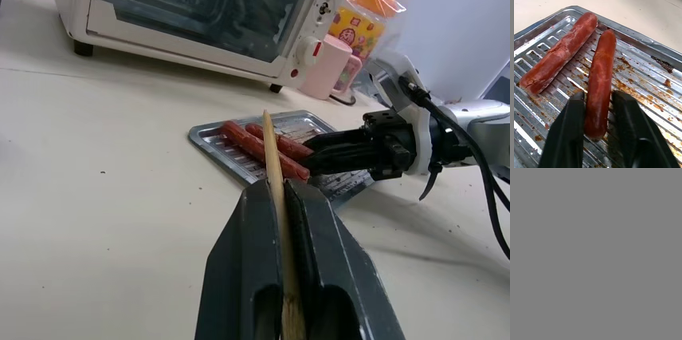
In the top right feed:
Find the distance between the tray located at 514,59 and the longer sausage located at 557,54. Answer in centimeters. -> Around 4.8 centimeters.
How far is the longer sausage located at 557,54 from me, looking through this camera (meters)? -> It's roughly 0.107 meters from the lens.
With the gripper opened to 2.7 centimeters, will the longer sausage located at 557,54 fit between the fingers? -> Yes
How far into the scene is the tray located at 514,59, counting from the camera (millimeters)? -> Its depth is about 124 millimeters.
